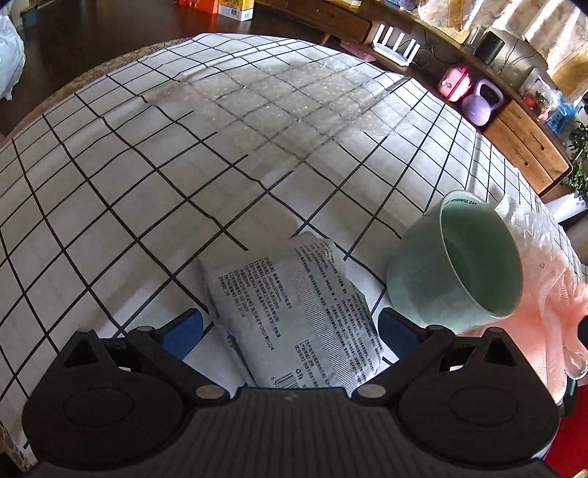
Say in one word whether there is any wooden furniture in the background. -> Yes
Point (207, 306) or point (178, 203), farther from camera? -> Point (178, 203).
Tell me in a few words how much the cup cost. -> Can't tell from the photo.
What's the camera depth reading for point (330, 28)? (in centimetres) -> 125.0 cm.
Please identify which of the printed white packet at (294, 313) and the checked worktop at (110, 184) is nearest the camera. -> The printed white packet.
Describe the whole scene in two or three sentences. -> A round table with a white cover and a dark grid pattern fills most of the view, with a printed packet, a pale green cup lying on its side and some pinkish plastic on it. The black gripper reaches in from the bottom edge. Behind the table are a dark floor and a wooden cabinet with assorted items on top.
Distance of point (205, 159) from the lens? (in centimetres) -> 20.2 cm.
